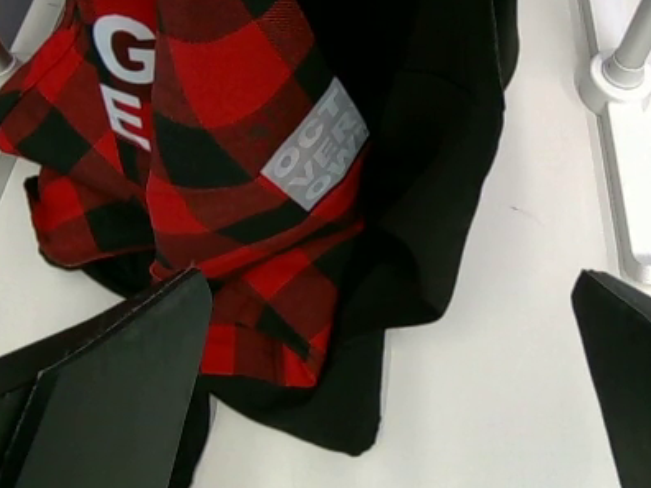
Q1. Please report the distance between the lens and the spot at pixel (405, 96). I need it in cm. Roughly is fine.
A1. I'd say 25 cm.

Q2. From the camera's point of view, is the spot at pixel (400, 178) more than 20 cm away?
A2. Yes

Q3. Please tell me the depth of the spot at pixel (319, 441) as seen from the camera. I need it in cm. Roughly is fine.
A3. The depth is 41 cm.

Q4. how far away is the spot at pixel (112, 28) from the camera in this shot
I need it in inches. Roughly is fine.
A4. It's about 11 in away.

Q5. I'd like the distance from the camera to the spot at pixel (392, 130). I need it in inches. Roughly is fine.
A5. It's roughly 11 in from the lens.

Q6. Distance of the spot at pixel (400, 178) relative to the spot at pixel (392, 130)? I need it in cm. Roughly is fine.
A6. Looks like 3 cm.

